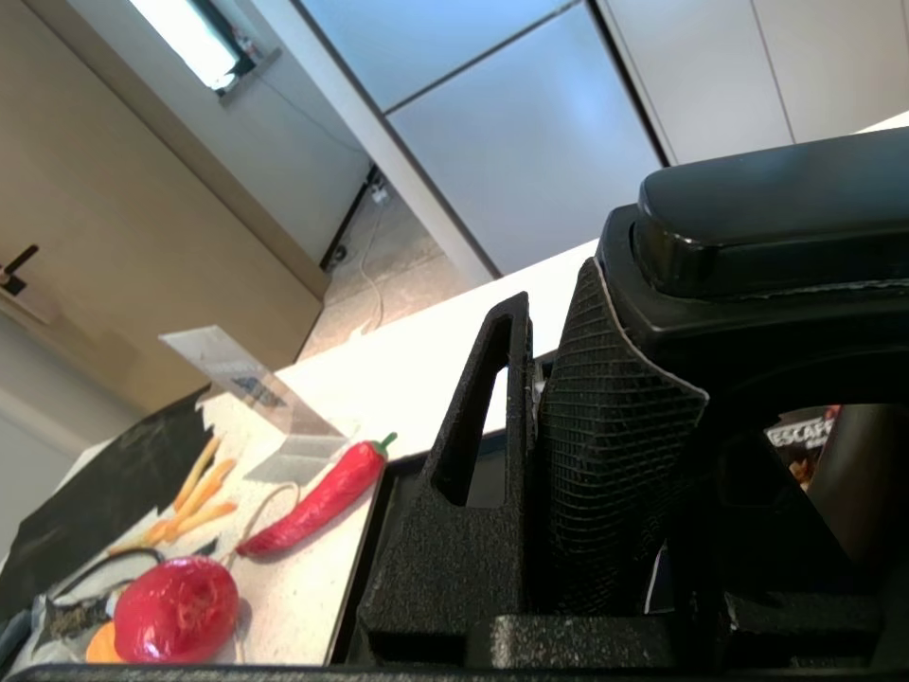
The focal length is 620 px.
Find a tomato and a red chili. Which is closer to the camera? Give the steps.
Tomato: at (175, 606), depth ≈ 42.2 cm
Red chili: at (317, 497), depth ≈ 49.5 cm
Compare the depths: 42.2 < 49.5
Closer: tomato
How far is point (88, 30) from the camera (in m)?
2.410
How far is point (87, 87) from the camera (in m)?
2.326
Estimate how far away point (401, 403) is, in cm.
56.7
